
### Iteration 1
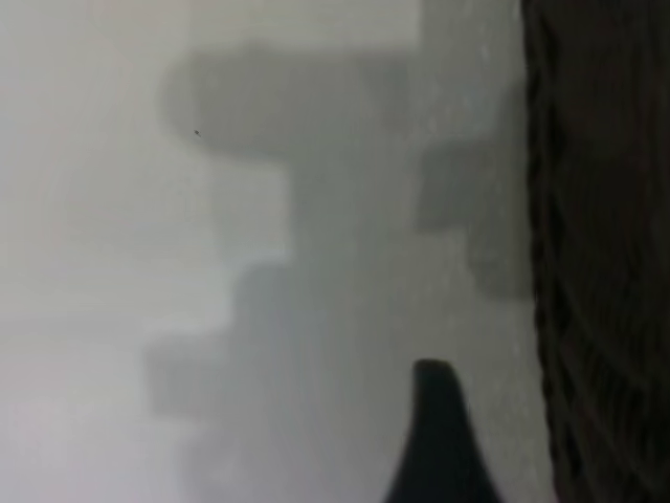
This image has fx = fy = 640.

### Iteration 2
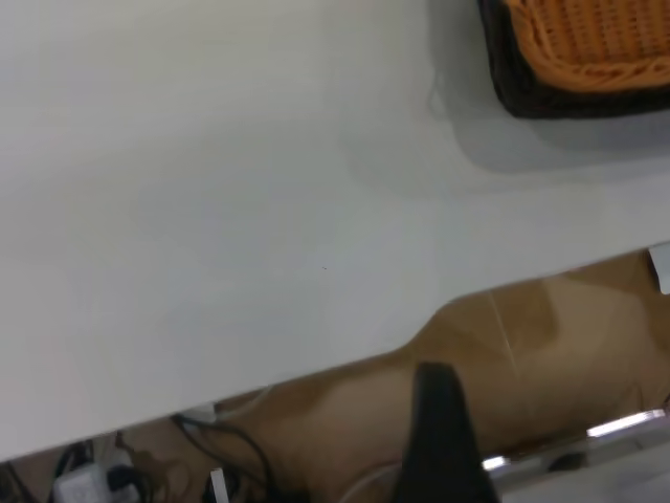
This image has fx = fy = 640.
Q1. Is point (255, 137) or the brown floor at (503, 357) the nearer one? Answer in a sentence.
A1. Of point (255, 137) and the brown floor at (503, 357), the one in front from the camera's view is point (255, 137).

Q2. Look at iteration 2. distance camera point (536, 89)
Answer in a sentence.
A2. The depth of point (536, 89) is 44.2 centimeters.

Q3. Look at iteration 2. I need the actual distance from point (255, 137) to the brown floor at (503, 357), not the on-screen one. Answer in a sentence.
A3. Measured in 3D, the distance from point (255, 137) to the brown floor at (503, 357) is 87.5 centimeters.

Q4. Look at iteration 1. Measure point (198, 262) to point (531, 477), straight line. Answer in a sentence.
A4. The straight-line distance between point (198, 262) and point (531, 477) is 12.9 centimeters.

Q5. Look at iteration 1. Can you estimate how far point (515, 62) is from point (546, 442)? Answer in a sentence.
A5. A straight line from point (546, 442) to point (515, 62) would be 12.3 centimeters long.

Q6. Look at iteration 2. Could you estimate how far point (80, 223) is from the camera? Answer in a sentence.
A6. In camera coordinates, point (80, 223) has a depth of 47.8 centimeters.

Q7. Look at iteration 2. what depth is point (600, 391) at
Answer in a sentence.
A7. Along the camera's viewing axis, point (600, 391) is 123.1 centimeters out.

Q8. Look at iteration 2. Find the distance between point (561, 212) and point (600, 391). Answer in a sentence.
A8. The vector from point (561, 212) to point (600, 391) has a length of 84.8 centimeters.

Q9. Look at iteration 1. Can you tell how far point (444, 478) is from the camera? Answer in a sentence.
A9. The distance from the camera to point (444, 478) is 8.7 centimeters.

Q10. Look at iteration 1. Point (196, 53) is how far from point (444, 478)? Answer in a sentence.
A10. The 3D distance between point (444, 478) and point (196, 53) comes to 14.8 centimeters.

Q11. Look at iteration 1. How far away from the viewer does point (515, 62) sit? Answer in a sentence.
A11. Looking through the camera, point (515, 62) is about 19.7 centimeters away.

